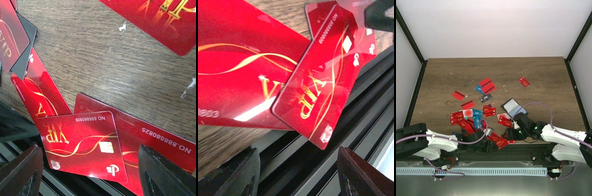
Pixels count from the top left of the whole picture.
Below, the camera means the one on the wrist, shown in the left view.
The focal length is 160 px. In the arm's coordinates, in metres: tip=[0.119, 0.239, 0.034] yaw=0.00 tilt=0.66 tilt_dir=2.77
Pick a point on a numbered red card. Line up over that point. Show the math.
Numbered red card: pixel (154, 143)
Spot straight below the gripper: (109, 140)
Error right in the image ≈ 0.030 m
Error up in the image ≈ 0.007 m
Image right, in the arm's axes = (cos(yaw), sin(yaw)) = (cos(0.00), sin(0.00)) = (1.000, 0.000)
Image up, in the arm's axes = (-sin(yaw), cos(yaw)) = (0.000, 1.000)
Move = error right × image right + error up × image up = 0.030 × (1.000, 0.000) + 0.007 × (0.000, 1.000) = (0.030, 0.007) m
Target = tip + move = (0.119, 0.239) + (0.030, 0.007) = (0.149, 0.246) m
Length of the move = √(0.030² + 0.007²) = 0.031 m
Lined up before the move (within 0.02 m)? 0.031 ≥ 0.02, so no
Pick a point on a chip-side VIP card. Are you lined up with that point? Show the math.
Chip-side VIP card: pixel (80, 145)
Spot straight below the gripper: (109, 140)
Error right in the image ≈ -0.026 m
Error up in the image ≈ -0.011 m
Image right, in the arm's axes = (cos(yaw), sin(yaw)) = (cos(0.00), sin(0.00)) = (1.000, 0.000)
Image up, in the arm's axes = (-sin(yaw), cos(yaw)) = (0.000, 1.000)
Move = error right × image right + error up × image up = -0.026 × (1.000, 0.000) + (-0.011) × (0.000, 1.000) = (-0.026, -0.011) m
Target = tip + move = (0.119, 0.239) + (-0.026, -0.011) = (0.093, 0.228) m
Length of the move = √((-0.026)² + (-0.011)²) = 0.028 m
Lined up (within 0.02 m)? 0.028 ≥ 0.02, so no
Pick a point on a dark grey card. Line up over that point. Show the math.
Dark grey card: pixel (20, 62)
Spot straight below the gripper: (109, 140)
Error right in the image ≈ -0.097 m
Error up in the image ≈ 0.055 m
Image right, in the arm's axes = (cos(yaw), sin(yaw)) = (cos(0.00), sin(0.00)) = (1.000, 0.000)
Image up, in the arm's axes = (-sin(yaw), cos(yaw)) = (0.000, 1.000)
Move = error right × image right + error up × image up = -0.097 × (1.000, 0.000) + 0.055 × (0.000, 1.000) = (-0.097, 0.055) m
Target = tip + move = (0.119, 0.239) + (-0.097, 0.055) = (0.022, 0.294) m
Length of the move = √((-0.097)² + 0.055²) = 0.112 m
Lined up before the move (within 0.02 m)? 0.112 ≥ 0.02, so no
